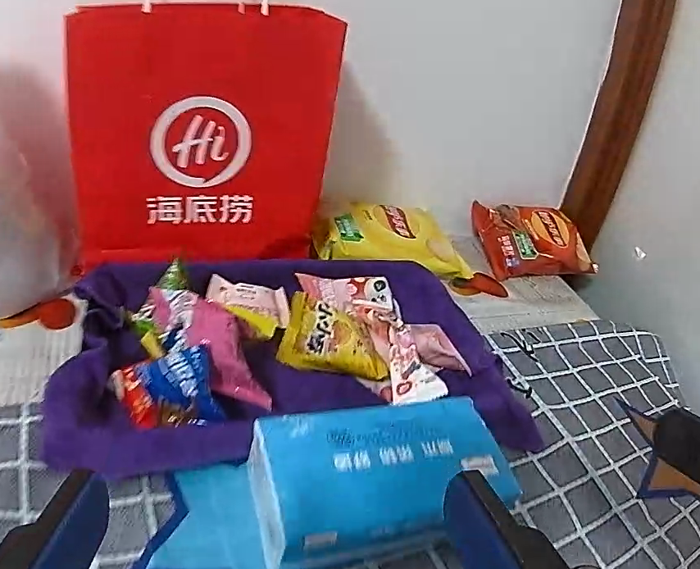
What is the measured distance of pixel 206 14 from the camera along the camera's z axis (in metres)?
0.343

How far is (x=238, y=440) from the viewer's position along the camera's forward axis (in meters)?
0.309

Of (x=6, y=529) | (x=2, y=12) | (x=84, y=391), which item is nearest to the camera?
(x=6, y=529)

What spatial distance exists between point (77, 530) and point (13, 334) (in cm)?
38.6

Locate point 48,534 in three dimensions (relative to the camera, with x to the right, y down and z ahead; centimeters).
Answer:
(-5.4, 4.5, 7.1)

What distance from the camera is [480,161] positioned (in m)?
0.661

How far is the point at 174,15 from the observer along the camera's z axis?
0.335 m

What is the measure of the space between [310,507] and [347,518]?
0.070 ft

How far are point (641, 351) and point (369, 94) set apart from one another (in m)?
0.457

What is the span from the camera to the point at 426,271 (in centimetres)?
53.3

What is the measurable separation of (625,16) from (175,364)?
2.395 ft

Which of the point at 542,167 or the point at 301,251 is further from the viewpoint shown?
the point at 542,167

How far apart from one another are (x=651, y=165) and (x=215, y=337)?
651 millimetres

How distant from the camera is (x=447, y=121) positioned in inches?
23.91

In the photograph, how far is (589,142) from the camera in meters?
0.693

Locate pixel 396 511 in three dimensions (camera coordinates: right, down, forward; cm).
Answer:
(2.9, 12.4, 26.0)

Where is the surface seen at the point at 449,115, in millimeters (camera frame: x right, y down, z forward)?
(129, -213, 603)

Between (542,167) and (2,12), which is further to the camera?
(542,167)

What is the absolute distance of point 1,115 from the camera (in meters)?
0.395

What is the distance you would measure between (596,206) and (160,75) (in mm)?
648

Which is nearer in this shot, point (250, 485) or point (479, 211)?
point (250, 485)

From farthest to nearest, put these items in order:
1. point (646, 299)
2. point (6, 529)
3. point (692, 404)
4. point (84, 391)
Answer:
point (646, 299), point (692, 404), point (84, 391), point (6, 529)

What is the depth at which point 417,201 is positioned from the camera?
0.663 m
